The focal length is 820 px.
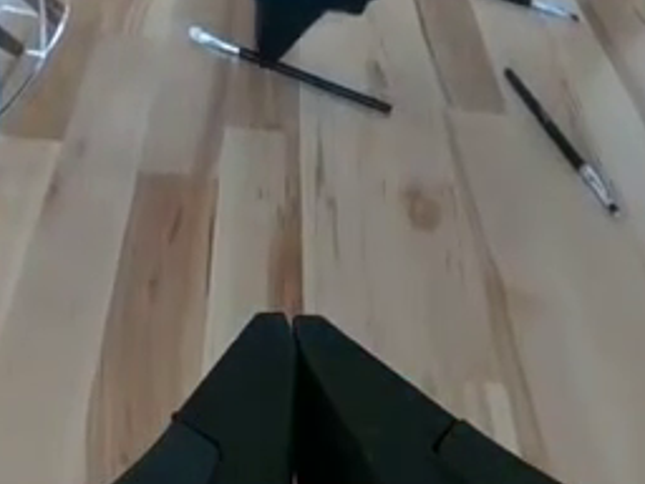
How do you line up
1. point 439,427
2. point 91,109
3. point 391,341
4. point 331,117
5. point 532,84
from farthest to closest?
point 532,84 > point 331,117 > point 91,109 > point 391,341 > point 439,427

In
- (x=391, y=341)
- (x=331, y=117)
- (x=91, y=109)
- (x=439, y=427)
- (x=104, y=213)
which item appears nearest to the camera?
(x=439, y=427)

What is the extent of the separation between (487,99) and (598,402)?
0.758ft

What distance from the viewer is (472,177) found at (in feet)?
1.552

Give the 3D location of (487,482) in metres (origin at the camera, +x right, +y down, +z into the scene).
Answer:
(0.013, 0.019, 0.066)

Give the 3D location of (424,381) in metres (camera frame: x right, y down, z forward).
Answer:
(0.043, 0.060, 0.361)

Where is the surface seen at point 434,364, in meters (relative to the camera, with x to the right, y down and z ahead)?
(0.048, 0.053, 0.369)

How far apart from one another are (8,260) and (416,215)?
210 mm

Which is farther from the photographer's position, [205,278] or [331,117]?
[331,117]

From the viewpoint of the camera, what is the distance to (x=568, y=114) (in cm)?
53.8

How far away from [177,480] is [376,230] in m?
0.367

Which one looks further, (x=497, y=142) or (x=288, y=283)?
(x=497, y=142)

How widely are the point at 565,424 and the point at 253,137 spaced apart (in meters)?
0.225

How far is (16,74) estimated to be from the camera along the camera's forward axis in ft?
1.551

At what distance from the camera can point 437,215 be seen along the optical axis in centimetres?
44.4

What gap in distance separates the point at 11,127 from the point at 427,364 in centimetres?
25.8

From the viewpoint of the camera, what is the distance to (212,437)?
0.070 meters

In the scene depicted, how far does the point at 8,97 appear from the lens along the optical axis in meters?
0.455

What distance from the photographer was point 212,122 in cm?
47.2

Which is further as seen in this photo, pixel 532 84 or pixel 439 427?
pixel 532 84

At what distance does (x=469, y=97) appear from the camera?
53.6 cm

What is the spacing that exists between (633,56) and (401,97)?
0.198 meters

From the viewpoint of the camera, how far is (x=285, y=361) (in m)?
0.089
